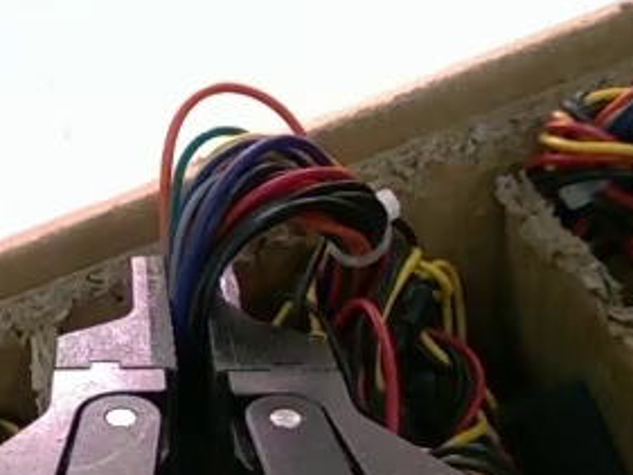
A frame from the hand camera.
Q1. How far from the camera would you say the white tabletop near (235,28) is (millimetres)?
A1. Depth: 739 millimetres.

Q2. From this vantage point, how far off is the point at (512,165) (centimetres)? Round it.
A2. That's 22 centimetres.

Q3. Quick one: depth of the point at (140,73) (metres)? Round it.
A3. I'd estimate 0.72 metres.

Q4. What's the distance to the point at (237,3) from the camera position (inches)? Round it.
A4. 30 inches, roughly.

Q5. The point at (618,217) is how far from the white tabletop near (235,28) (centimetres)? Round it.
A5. Around 56 centimetres.

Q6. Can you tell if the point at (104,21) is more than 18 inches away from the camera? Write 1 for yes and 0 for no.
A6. 1

